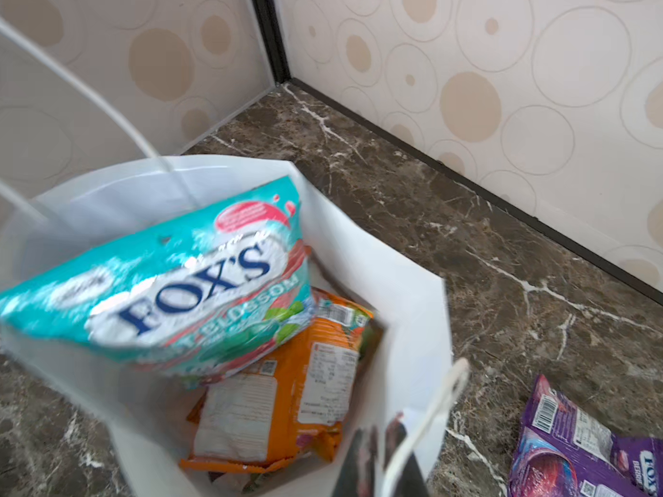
If this photo were mirrored horizontally, which would appear on the right, the orange packet at <288, 396> or the purple packet at <590, 476>? the orange packet
If a background remover erased everything farther away than the nearer of the orange packet at <288, 396> and the purple packet at <590, 476>, would the orange packet at <288, 396> be erased? no
If the purple packet at <590, 476> should be pushed away from the orange packet at <288, 396>, do the fingers go on its left or right side in the camera image? left
Pulled directly away from the camera, would the purple packet at <590, 476> lead the way ahead of the orange packet at <288, 396>? yes
